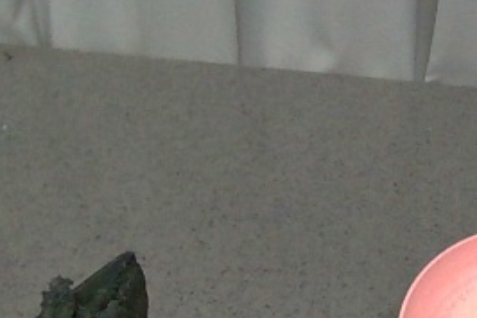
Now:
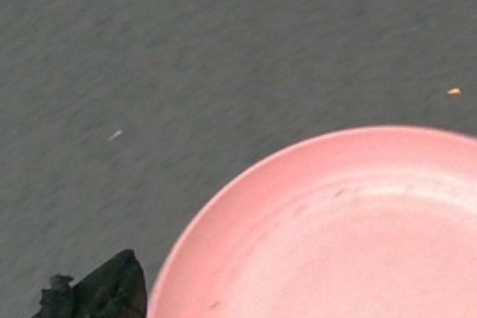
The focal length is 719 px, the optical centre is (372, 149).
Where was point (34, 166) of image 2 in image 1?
[289, 248]
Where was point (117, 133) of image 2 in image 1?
[343, 231]
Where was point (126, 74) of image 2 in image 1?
[343, 194]
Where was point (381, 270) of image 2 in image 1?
out of view
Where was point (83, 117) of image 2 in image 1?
[317, 219]
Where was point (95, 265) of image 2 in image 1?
[342, 311]
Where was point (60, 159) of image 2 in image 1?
[306, 244]
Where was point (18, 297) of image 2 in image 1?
out of view
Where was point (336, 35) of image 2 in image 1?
out of view
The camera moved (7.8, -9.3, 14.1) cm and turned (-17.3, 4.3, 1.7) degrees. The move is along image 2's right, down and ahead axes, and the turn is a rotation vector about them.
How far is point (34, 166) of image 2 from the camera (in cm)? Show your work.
In image 1: (289, 248)
Lens distortion: small
Without the rotation = (289, 248) rotated by (17.3, -4.3, -1.7) degrees = (233, 32)
Disparity in x = 233 - 34 = 199 px
Pixels from centre = 233 - 372 = -139 px
Depth = (focal length * move right - pixels from centre * move ahead) / disparity = (719 * 7.8 - (-139) * 14.1) / 199 = (5608.2 - (-1959.9)) / 199 = 7568.1 / 199 = 38.0 cm
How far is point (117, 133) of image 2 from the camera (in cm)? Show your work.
In image 1: (343, 231)
Lens distortion: small
Without the rotation = (343, 231) rotated by (17.3, -4.3, -1.7) degrees = (287, 13)
Disparity in x = 287 - 117 = 170 px
Pixels from centre = 287 - 372 = -85 px
Depth = (focal length * move right - pixels from centre * move ahead) / disparity = (719 * 7.8 - (-85) * 14.1) / 170 = (5608.2 - (-1198.5)) / 170 = 6806.7 / 170 = 40.0 cm
